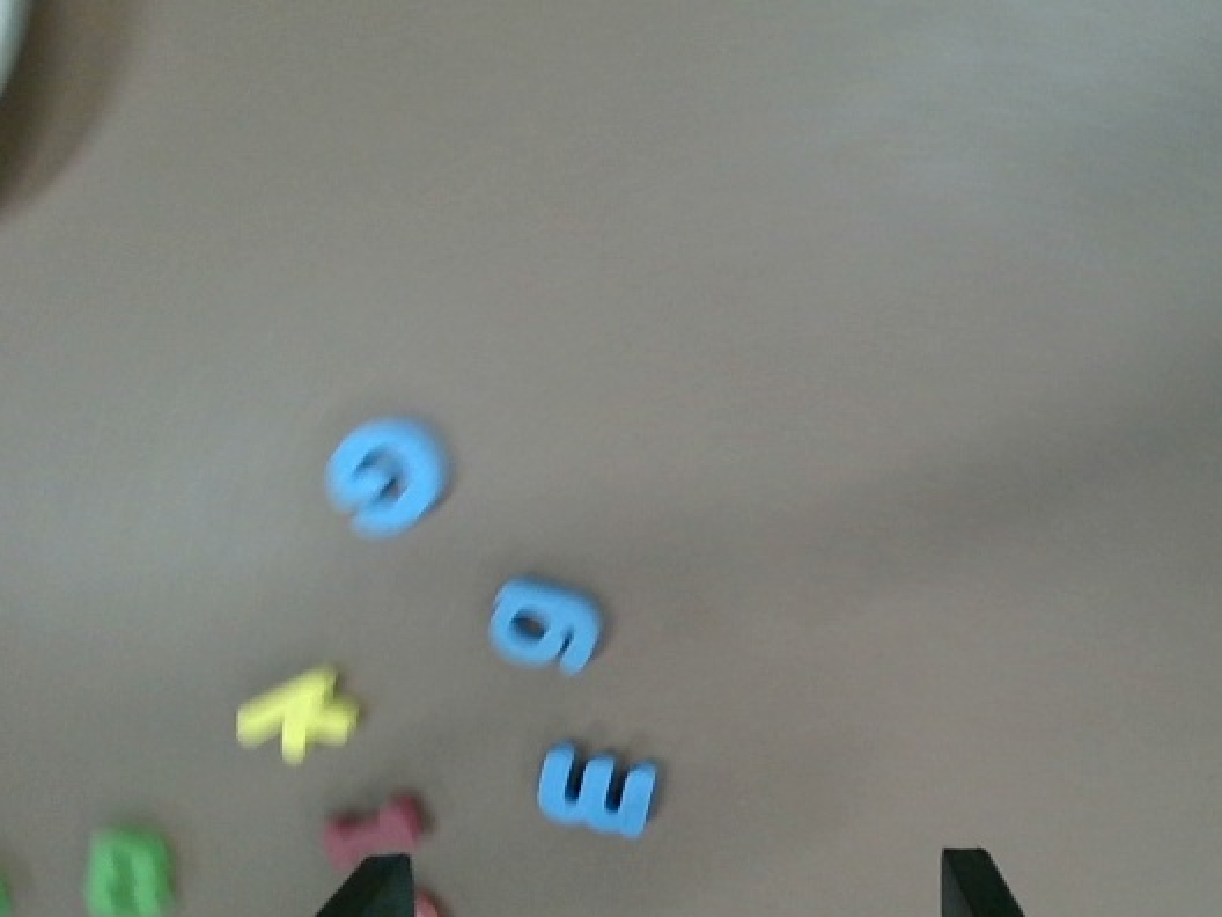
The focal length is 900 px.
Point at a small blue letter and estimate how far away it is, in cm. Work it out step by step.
Pixel: (570, 804)
Opposite edges: (539, 778), (652, 804)
Size in the image = √((652 − 539)² + (804 − 778)²) = 116 px
Actual size ≈ 3.8 cm
Distance = focal length × actual size / size in the image = 900 × 3.8 / 116 = 29.5 cm
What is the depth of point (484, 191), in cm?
25.7
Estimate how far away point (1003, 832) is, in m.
0.299
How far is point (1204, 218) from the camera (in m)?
0.252
